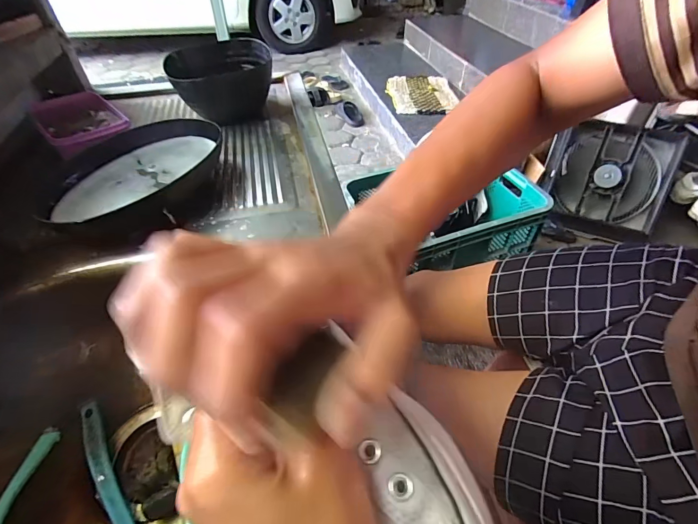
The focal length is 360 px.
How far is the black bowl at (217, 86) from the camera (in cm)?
59.5
